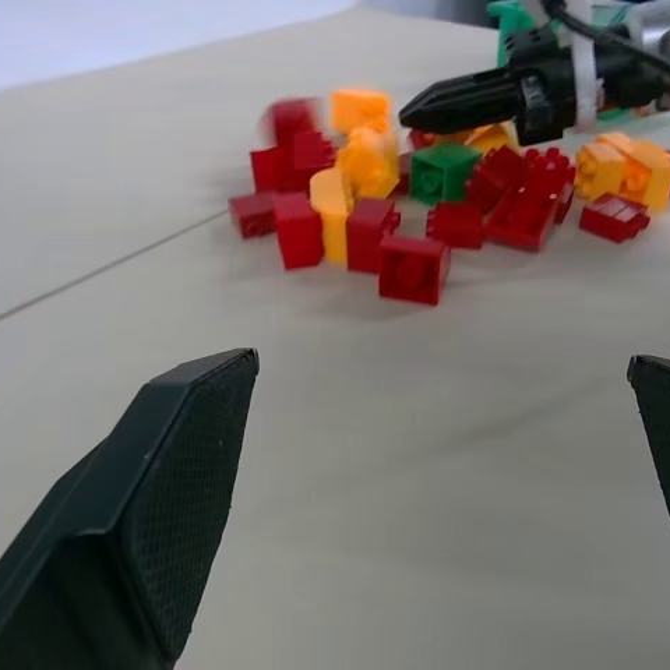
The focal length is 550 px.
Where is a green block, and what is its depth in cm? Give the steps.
Location: (444, 170)
Endpoints: (409, 174), (471, 174)
Span in pixels = 471 - 409 = 62 px
Actual span: about 4.0 cm
Depth = focal length * actual span / span in pixels = 550 * 4.0 / 62 = 35.5 cm
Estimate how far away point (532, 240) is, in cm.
31.2
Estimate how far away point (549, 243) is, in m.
0.324
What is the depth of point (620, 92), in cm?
32.0
